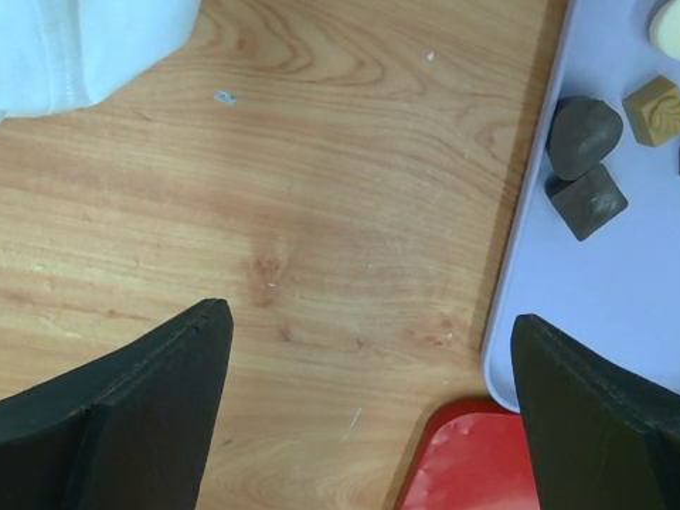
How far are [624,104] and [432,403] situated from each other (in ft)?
0.565

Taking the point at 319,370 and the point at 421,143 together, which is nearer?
the point at 421,143

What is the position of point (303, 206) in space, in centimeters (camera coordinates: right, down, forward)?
(-1.5, -2.1, 26.3)

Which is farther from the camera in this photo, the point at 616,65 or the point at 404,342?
the point at 404,342

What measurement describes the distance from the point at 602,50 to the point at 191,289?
0.203 m

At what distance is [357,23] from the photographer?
23.3cm

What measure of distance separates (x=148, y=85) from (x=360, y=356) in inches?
6.11

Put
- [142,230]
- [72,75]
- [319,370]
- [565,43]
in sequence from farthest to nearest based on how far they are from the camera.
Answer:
[319,370] > [142,230] > [565,43] > [72,75]

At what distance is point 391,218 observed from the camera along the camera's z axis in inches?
10.66

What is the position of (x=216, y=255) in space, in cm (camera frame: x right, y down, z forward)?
(-5.3, 0.0, 26.8)

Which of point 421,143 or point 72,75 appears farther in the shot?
point 421,143

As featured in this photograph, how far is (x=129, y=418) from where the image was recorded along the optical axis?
9.1cm

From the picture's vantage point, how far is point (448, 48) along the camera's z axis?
24.2 cm

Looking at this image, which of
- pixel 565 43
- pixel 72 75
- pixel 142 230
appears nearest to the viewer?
pixel 72 75

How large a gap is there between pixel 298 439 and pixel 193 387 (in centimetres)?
20.7

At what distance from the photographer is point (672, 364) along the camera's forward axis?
0.327 m

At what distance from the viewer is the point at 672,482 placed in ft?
0.222

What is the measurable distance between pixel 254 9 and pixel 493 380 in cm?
20.6

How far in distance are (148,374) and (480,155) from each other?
19.9 centimetres

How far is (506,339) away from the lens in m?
0.304

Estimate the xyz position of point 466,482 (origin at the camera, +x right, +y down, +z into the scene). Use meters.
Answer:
(0.071, 0.127, 0.340)

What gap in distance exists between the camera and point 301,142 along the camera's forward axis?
0.822 ft

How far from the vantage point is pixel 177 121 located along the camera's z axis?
24.1 cm
